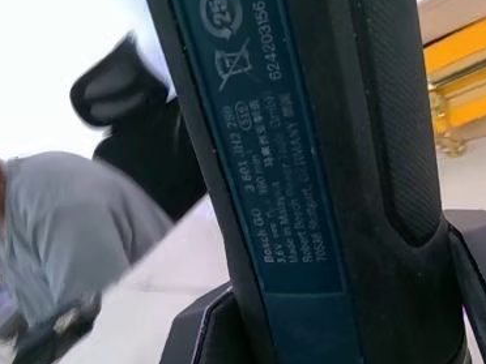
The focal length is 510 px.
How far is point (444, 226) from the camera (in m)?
0.076
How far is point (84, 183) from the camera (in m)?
0.924
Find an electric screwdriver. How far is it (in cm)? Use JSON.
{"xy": [289, 25], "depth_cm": 5.8}
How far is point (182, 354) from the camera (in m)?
0.070
